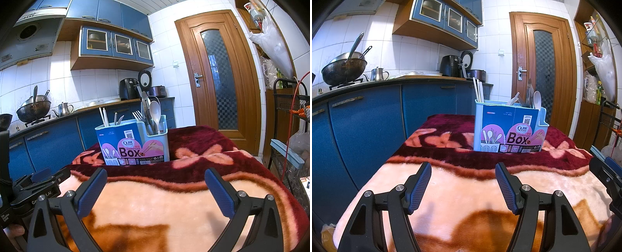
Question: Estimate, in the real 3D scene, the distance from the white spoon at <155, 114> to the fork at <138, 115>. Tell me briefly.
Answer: I'd say 5.3 cm.

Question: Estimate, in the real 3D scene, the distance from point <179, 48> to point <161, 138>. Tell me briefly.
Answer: I'd say 153.3 cm.

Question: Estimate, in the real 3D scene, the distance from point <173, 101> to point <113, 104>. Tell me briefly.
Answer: I'd say 96.2 cm.

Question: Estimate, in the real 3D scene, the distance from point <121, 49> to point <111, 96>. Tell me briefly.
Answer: I'd say 60.5 cm.

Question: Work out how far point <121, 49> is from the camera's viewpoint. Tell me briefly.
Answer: That's 105.8 cm.

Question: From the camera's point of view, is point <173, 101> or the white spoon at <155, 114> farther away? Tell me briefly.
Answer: Point <173, 101>, I'd say.

